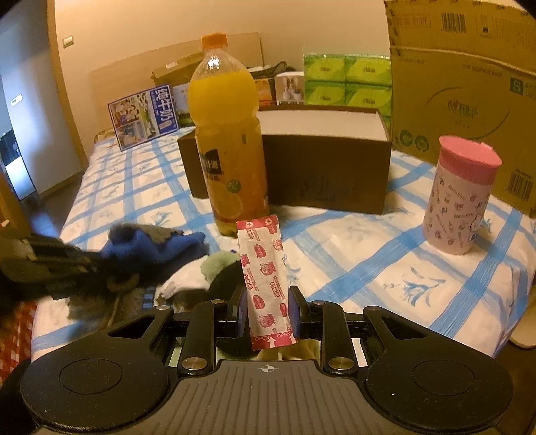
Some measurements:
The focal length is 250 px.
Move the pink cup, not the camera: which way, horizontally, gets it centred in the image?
left

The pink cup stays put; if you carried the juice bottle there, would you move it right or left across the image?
right

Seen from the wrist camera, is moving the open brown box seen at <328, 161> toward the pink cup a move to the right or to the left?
right

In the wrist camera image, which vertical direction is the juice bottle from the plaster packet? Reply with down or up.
up

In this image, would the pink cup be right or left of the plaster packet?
right

